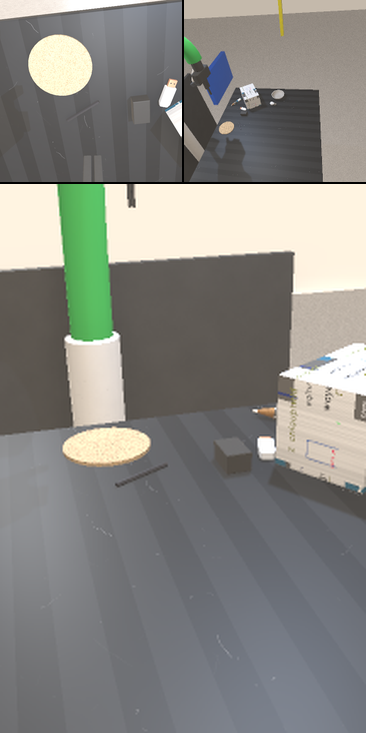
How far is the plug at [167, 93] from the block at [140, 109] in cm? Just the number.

4.9

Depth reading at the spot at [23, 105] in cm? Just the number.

34.7

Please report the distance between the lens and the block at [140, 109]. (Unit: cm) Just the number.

32.7

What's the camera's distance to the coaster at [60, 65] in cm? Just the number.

31.3

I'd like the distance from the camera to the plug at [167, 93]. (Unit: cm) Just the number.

32.8

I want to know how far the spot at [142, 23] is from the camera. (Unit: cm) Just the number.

29.2

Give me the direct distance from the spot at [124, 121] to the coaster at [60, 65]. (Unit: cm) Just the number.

14.6

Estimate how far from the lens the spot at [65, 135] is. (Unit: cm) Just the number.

37.4

